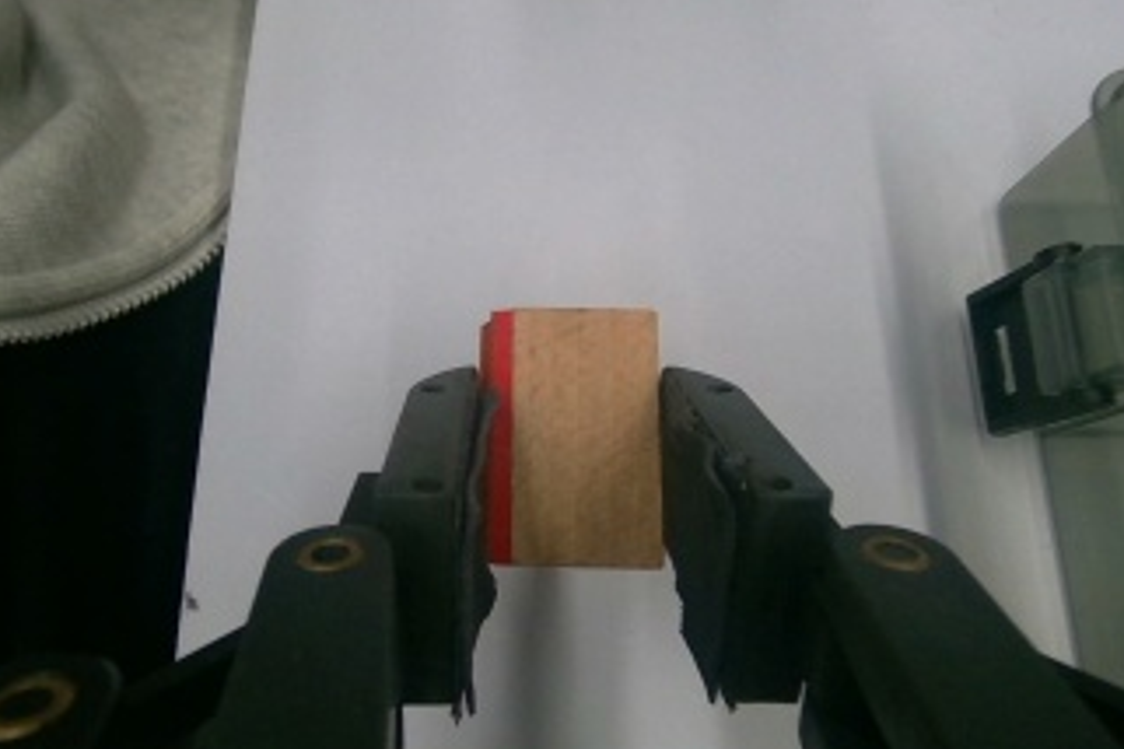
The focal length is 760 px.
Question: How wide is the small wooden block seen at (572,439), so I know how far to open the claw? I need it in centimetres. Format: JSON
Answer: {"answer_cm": 2.0}

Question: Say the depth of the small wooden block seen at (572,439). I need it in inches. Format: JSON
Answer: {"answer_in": 3.4}

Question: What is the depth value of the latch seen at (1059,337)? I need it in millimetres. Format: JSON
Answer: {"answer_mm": 119}

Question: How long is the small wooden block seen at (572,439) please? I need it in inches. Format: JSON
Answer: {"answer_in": 1.2}

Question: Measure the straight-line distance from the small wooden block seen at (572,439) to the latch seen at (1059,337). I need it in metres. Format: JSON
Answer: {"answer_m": 0.087}

